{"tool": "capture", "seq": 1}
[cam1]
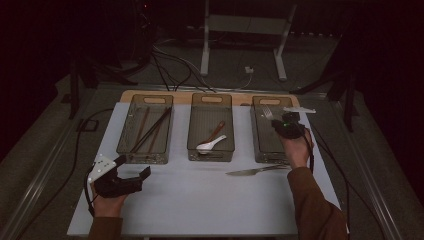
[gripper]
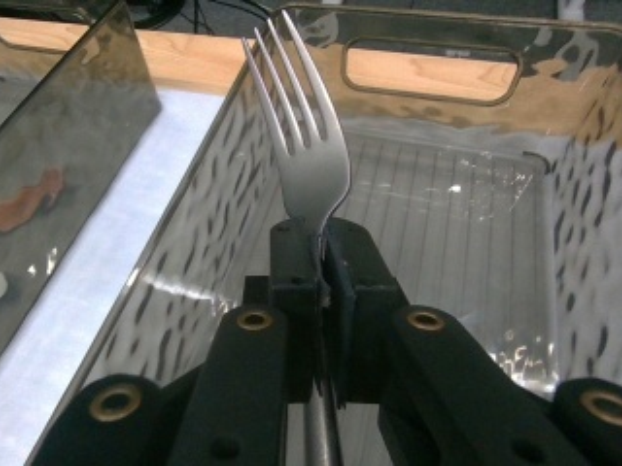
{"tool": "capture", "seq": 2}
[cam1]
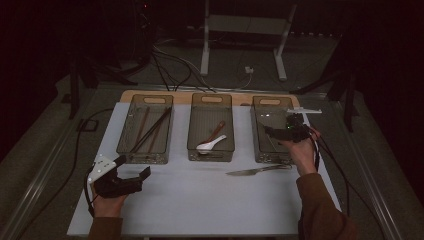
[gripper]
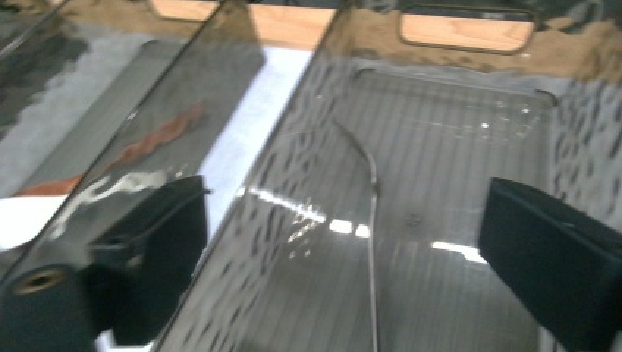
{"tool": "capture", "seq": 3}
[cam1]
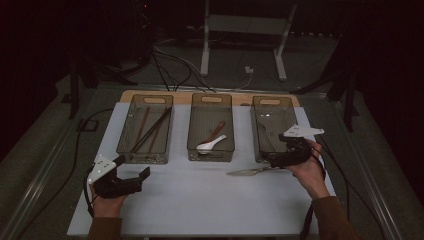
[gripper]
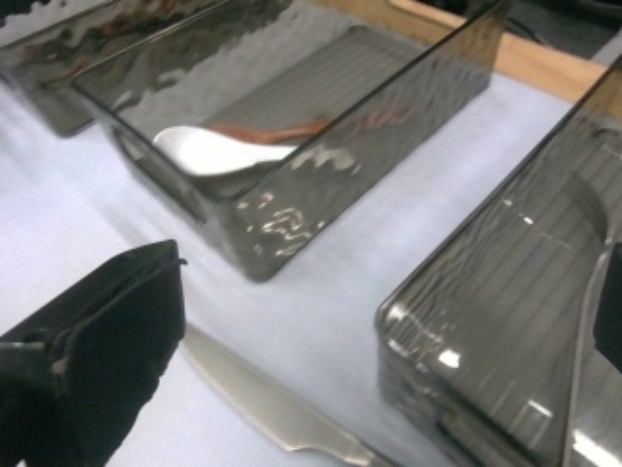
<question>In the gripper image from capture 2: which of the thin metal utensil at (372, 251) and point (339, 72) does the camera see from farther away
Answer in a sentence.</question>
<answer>Of the thin metal utensil at (372, 251) and point (339, 72), the one farther from the camera is point (339, 72).</answer>
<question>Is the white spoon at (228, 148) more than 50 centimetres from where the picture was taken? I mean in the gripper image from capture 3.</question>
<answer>no</answer>
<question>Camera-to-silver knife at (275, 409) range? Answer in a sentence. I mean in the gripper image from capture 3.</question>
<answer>The z-distance from the camera to the silver knife at (275, 409) is 20.7 centimetres.</answer>
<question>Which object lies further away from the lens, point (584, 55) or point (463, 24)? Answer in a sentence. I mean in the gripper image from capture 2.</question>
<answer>Of point (584, 55) and point (463, 24), the more remote from the camera is point (463, 24).</answer>
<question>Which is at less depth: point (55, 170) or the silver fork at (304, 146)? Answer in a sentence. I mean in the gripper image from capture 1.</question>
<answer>Comparing point (55, 170) and the silver fork at (304, 146), the smaller distance from the camera belongs to the silver fork at (304, 146).</answer>
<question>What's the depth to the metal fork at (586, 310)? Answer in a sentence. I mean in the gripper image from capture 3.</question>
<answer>The metal fork at (586, 310) lies at roughly 21.2 centimetres from the camera.</answer>
